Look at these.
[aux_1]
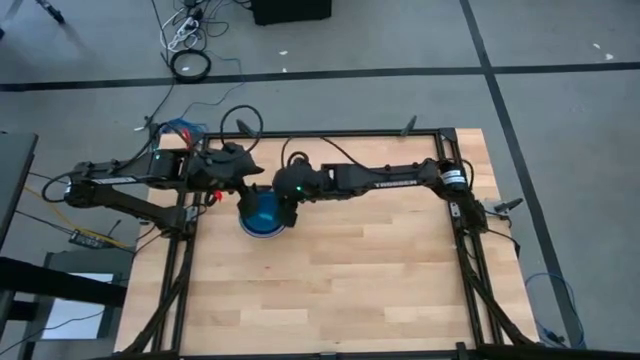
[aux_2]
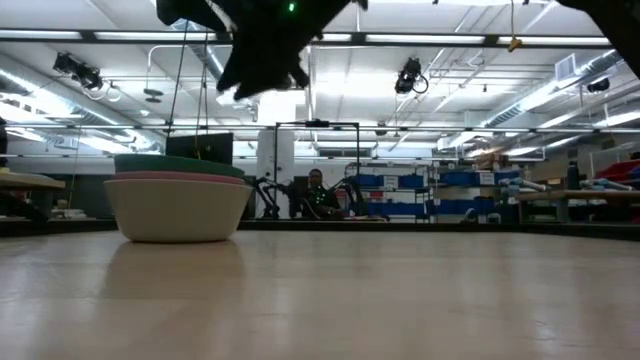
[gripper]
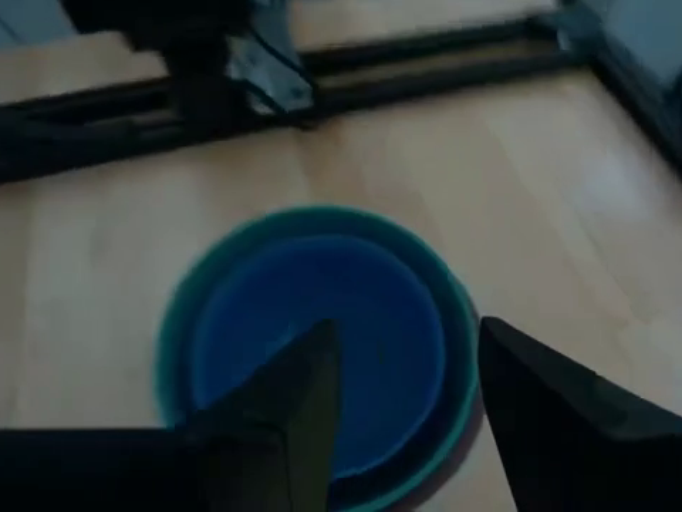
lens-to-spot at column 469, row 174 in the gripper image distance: 376 millimeters
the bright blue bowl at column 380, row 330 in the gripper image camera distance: 239 millimeters
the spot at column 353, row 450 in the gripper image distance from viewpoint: 201 millimeters
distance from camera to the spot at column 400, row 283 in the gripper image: 236 millimeters
